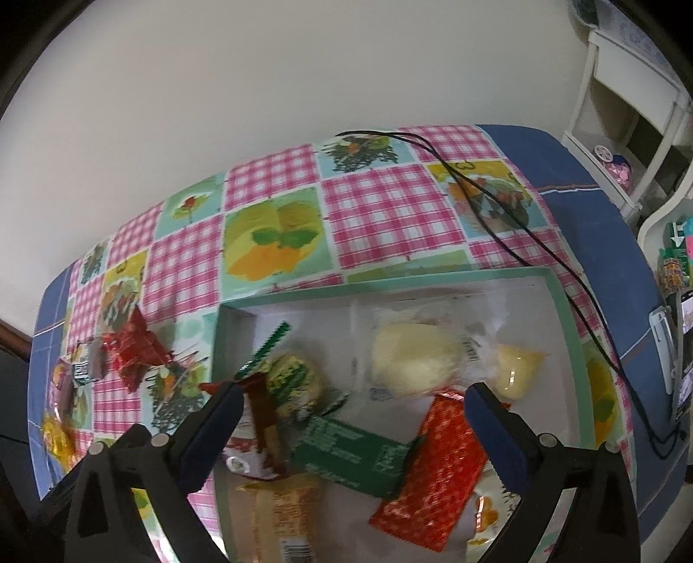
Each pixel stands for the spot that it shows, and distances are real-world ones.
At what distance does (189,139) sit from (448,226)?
0.36 m

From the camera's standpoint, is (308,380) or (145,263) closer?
(308,380)

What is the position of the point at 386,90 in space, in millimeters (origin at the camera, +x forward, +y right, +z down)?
(274, 47, -293)

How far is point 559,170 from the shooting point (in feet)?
0.90

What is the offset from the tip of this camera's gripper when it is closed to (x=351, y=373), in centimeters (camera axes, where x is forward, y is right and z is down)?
(7.0, -0.1, 1.6)

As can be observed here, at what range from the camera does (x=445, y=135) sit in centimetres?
30.3

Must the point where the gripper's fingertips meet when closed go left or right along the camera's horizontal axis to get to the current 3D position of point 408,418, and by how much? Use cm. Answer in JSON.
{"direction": "right", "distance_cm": 4.1}

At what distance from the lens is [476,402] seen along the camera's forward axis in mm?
93

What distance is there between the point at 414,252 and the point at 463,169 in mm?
146

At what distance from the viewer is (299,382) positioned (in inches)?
7.13

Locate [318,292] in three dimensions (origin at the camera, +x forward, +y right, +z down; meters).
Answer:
(0.206, -0.025, -0.010)

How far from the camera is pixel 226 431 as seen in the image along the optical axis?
8.8 centimetres

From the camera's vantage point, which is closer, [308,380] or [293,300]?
[308,380]

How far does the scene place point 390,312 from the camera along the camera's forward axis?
214 millimetres

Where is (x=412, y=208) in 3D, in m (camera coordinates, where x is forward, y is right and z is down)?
(0.254, 0.062, -0.099)

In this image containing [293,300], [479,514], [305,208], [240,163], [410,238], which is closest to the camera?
[479,514]

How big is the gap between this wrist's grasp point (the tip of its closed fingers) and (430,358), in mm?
52

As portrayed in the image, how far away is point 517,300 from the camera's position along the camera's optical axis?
203mm

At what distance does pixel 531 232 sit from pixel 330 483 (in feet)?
0.95

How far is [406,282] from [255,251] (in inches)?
6.05

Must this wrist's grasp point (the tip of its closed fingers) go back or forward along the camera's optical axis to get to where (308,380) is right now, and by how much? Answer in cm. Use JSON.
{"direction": "forward", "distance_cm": 5.2}

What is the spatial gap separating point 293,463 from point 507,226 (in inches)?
11.37

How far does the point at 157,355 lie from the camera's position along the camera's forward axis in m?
0.22

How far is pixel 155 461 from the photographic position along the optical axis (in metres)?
0.05

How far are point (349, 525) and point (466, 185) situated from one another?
13.63 inches

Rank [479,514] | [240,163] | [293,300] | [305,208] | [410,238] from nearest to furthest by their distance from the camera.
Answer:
[479,514] → [293,300] → [410,238] → [305,208] → [240,163]

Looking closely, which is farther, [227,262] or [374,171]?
[374,171]
